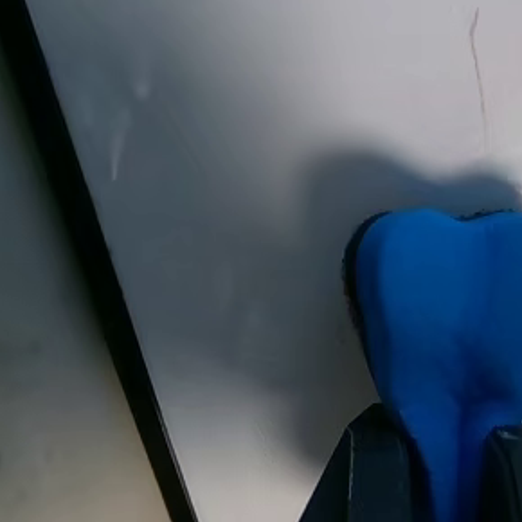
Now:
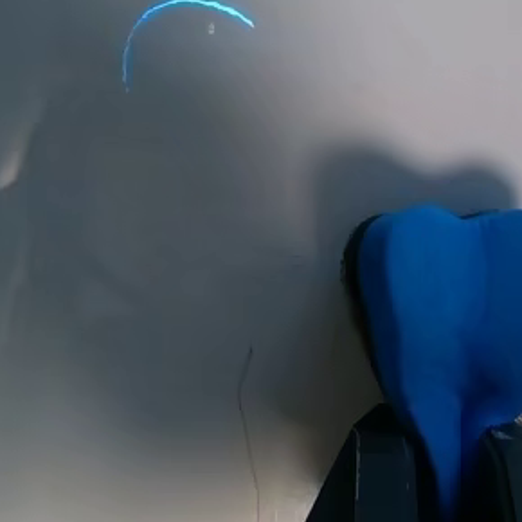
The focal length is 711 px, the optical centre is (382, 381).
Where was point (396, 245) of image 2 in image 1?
moved
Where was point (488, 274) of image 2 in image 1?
moved
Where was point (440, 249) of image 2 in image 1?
moved
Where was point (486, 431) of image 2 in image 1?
on the gripper
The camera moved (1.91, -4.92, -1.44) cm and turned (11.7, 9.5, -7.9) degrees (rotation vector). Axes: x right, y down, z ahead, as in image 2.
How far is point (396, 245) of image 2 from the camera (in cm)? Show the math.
Same point in image 1: it moved, so can't triangulate
Estimated depth ≈ 10.5 cm
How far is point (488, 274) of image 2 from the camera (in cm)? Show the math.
Same point in image 1: it moved, so can't triangulate
Estimated depth ≈ 11.2 cm
